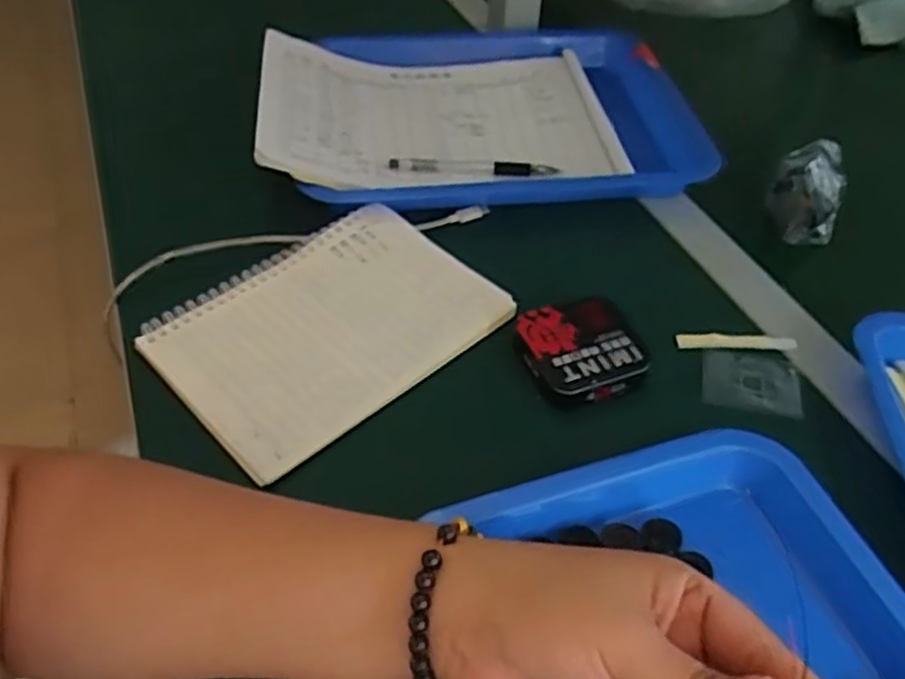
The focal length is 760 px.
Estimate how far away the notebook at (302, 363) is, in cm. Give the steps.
Edge pixels: (195, 416), (441, 247)
Real span ≈ 19.3 cm
Span in pixels = √((441 − 195)² + (416 − 247)²) = 298 px
Distance from the camera = focal length × real span / span in pixels = 760 × 19.3 / 298 = 49.2 cm
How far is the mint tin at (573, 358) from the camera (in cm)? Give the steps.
Edge pixels: (527, 369), (636, 333)
Real span ≈ 7.2 cm
Span in pixels = √((636 − 527)² + (369 − 333)²) = 115 px
Distance from the camera = focal length × real span / span in pixels = 760 × 7.2 / 115 = 47.6 cm
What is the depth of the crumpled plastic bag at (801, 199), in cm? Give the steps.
Edge pixels: (818, 138), (818, 245)
Real span ≈ 8.3 cm
Span in pixels = 245 − 138 = 107 px
Distance from the camera = focal length × real span / span in pixels = 760 × 8.3 / 107 = 59.0 cm
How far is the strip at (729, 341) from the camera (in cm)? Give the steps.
Edge pixels: (675, 340), (797, 343)
Real span ≈ 8.0 cm
Span in pixels = √((797 − 675)² + (343 − 340)²) = 122 px
Distance from the camera = focal length × real span / span in pixels = 760 × 8.0 / 122 = 49.8 cm
